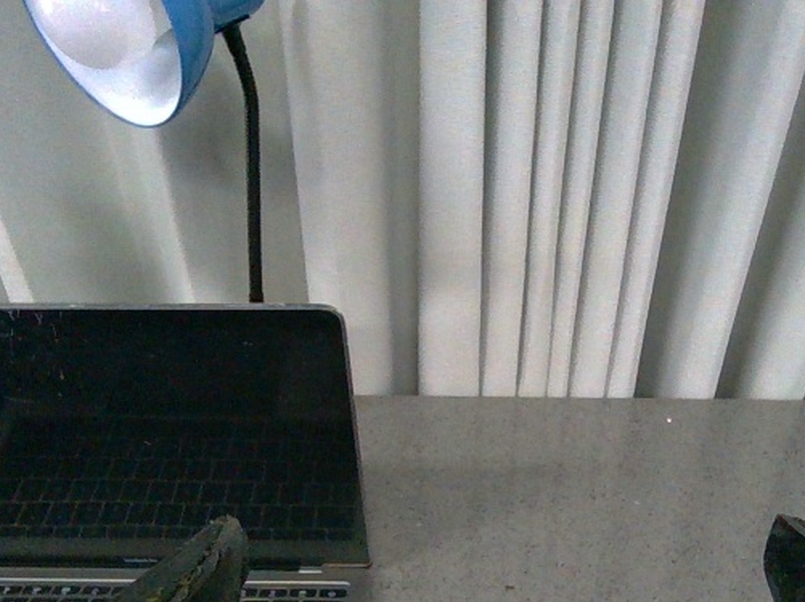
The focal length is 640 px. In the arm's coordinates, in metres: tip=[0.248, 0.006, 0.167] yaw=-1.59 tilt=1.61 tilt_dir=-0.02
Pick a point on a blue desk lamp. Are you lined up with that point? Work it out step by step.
Blue desk lamp: pixel (137, 58)
Spot straight below the gripper: below the image
Offset right in the image ≈ -0.176 m
Offset up in the image ≈ 0.316 m
Image right, in the arm's axes = (cos(yaw), sin(yaw)) = (cos(-1.59), sin(-1.59)) = (-0.019, -1.000)
Image up, in the arm's axes = (-sin(yaw), cos(yaw)) = (1.000, -0.019)
Move = offset right × image right + offset up × image up = -0.176 × (-0.019, -1.000) + 0.316 × (1.000, -0.019) = (0.319, 0.170) m
Goal = tip + move = (0.248, 0.006) + (0.319, 0.170) = (0.567, 0.176) m
Distance to move = √(0.319² + 0.170²) = 0.361 m
Lined up (within 0.02 m)? 0.361 ≥ 0.02, so no
